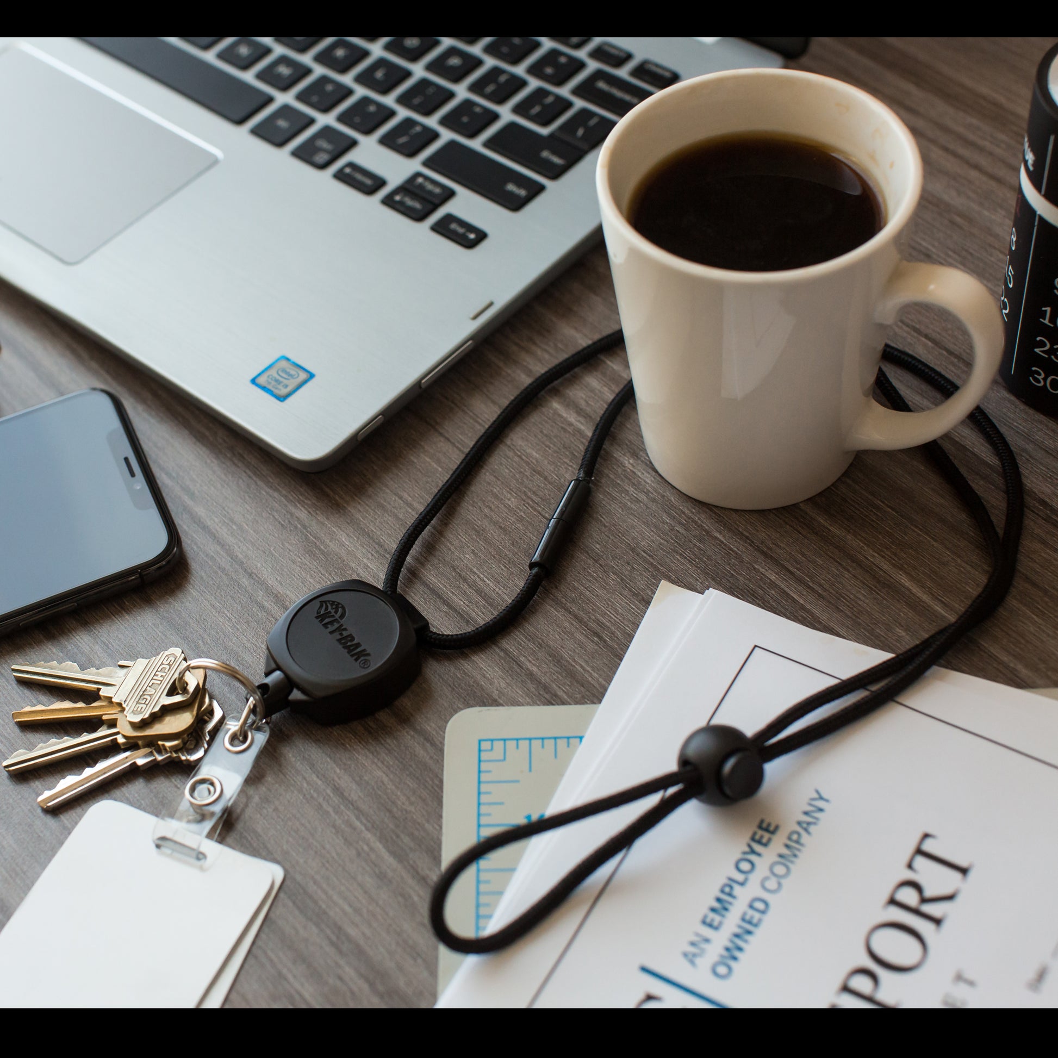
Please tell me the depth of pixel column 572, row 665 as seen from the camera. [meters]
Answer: 0.407 meters.
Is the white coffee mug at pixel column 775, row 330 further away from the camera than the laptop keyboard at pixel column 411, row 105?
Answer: Nope.
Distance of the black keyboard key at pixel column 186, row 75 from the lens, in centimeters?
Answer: 55.3 centimeters.
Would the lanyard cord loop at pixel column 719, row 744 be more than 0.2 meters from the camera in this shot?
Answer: Yep.
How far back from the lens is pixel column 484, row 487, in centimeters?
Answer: 44.7 centimeters.
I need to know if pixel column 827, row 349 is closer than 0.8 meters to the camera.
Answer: Yep.
